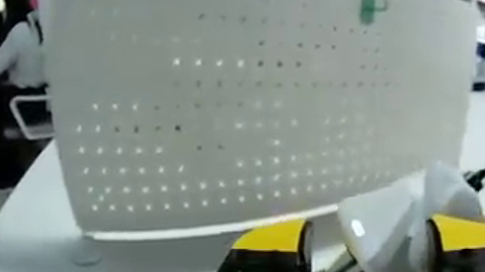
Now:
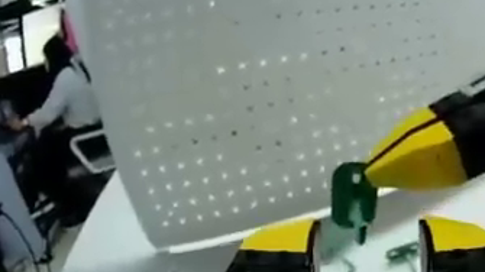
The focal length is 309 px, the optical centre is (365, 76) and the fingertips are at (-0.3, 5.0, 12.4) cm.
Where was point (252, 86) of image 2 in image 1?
[205, 84]
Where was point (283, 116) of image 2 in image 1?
[229, 120]
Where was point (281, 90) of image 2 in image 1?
[232, 94]
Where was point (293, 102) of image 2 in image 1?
[241, 107]
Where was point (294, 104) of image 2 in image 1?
[242, 111]
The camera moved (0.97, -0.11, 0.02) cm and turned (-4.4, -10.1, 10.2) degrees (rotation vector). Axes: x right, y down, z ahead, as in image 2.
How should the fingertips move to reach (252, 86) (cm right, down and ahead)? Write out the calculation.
In image 1: (205, 84)
Lens distortion: too large to triangulate
Depth by eye: about 34.9 cm
Right of the camera: about -13.3 cm
Down from the camera: about 1.1 cm
Offset = (right, down, depth) - fingertips = (-13.3, 1.1, 34.9) - (-0.3, 5.0, 12.4) = (-13.0, -3.9, 22.5) cm
Between the fingers? no
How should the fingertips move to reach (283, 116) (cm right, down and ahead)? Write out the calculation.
In image 1: (229, 120)
Lens distortion: too large to triangulate
Depth by eye: about 37.1 cm
Right of the camera: about -10.2 cm
Down from the camera: about 4.9 cm
Offset = (right, down, depth) - fingertips = (-10.2, 4.9, 37.1) - (-0.3, 5.0, 12.4) = (-9.9, -0.1, 24.7) cm
Between the fingers? no
